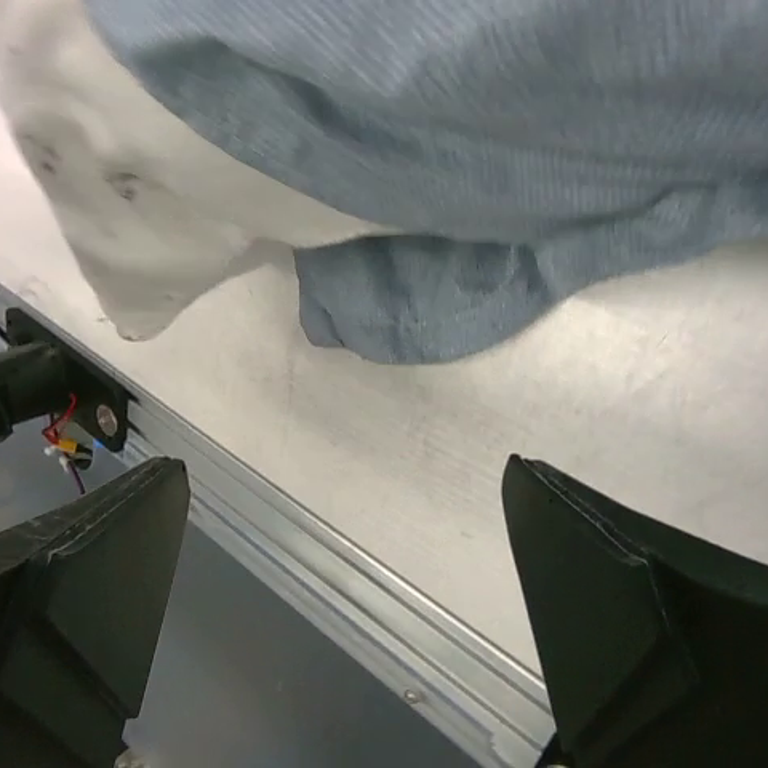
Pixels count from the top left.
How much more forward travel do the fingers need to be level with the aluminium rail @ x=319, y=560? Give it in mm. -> about 106mm
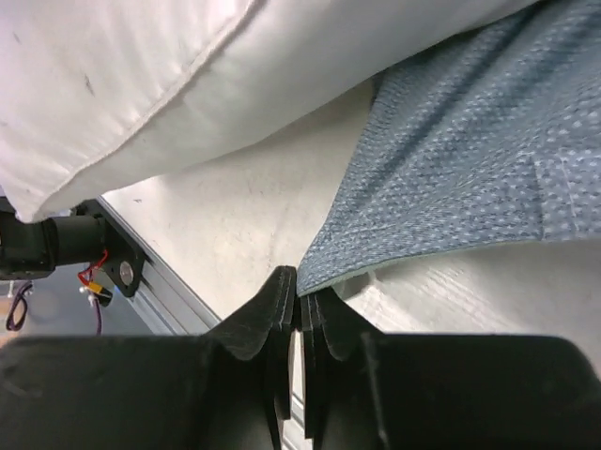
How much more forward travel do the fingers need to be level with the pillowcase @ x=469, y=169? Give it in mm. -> about 30mm
